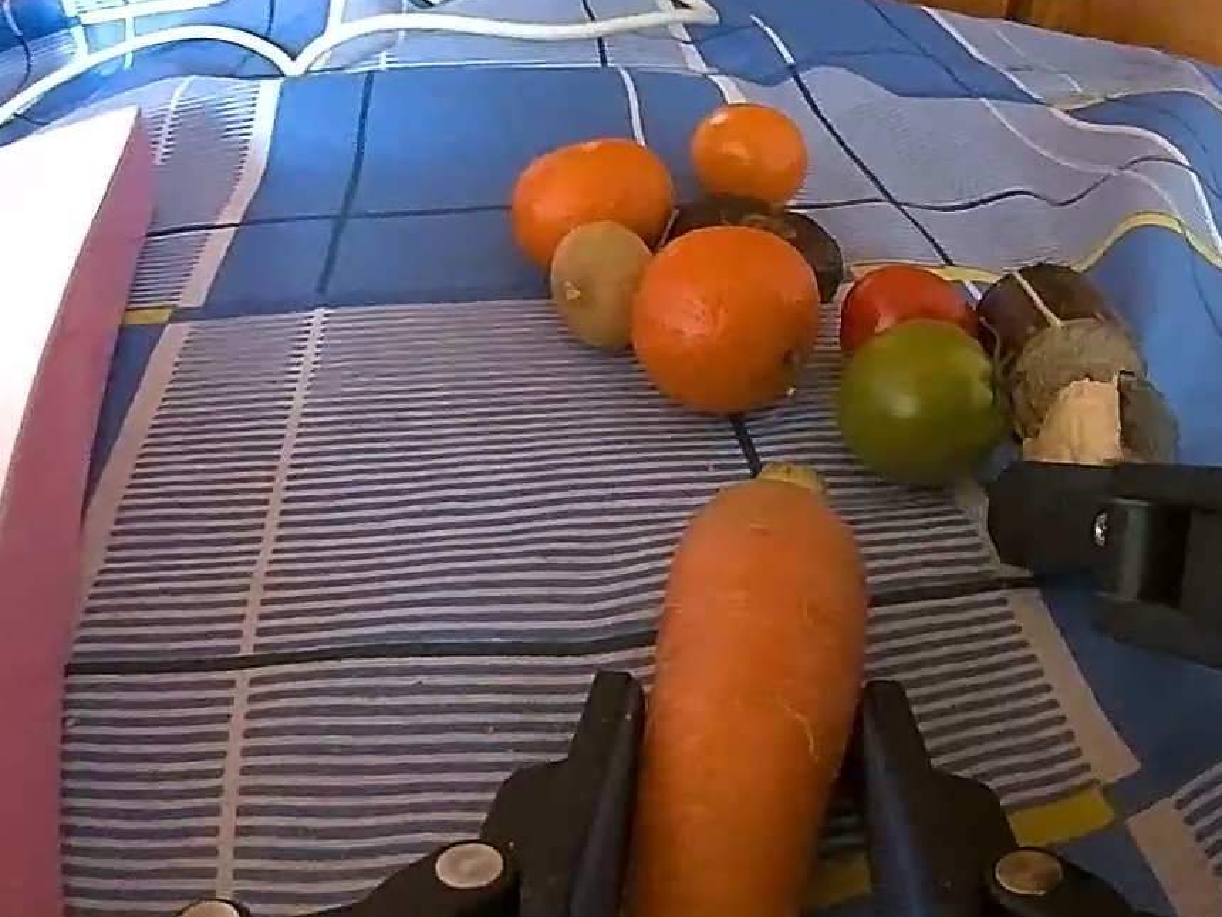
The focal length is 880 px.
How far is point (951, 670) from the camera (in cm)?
14.2
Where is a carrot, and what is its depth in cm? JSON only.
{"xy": [739, 806], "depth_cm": 9.8}
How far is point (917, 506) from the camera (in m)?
0.170
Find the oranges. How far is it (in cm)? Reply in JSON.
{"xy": [722, 313], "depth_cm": 16.8}
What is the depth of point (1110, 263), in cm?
25.3
